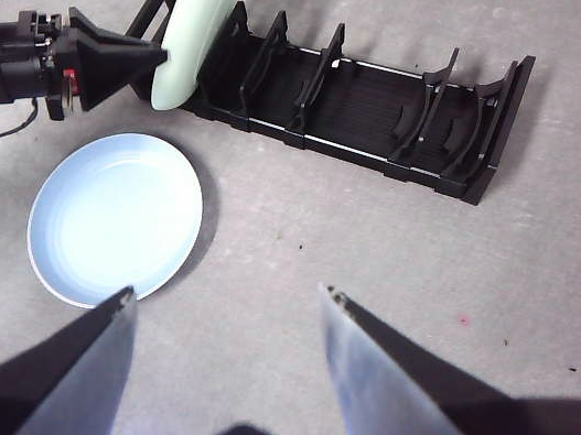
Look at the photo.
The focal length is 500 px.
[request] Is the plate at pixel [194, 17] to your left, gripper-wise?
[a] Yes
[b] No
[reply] [a]
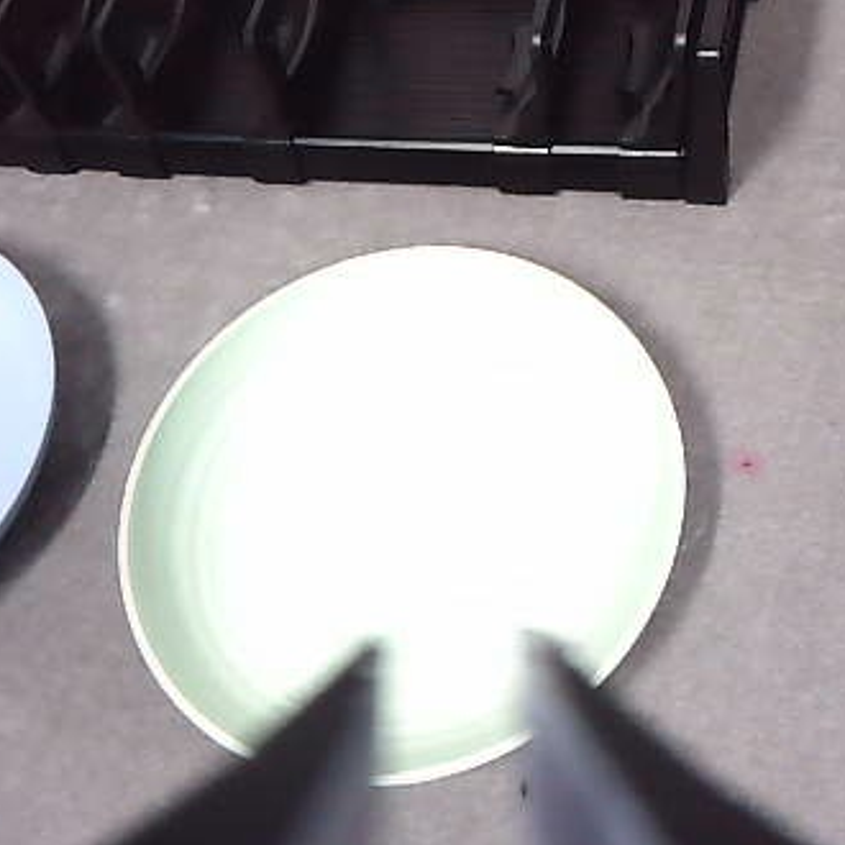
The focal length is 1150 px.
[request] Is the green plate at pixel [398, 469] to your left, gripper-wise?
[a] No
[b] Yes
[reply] [b]
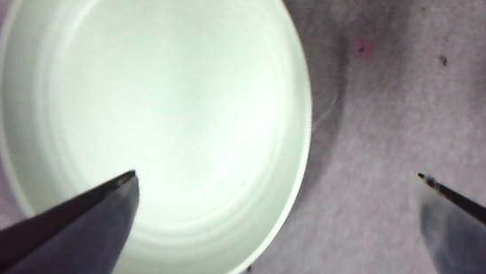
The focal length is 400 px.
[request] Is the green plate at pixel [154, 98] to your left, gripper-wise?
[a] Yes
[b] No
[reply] [a]
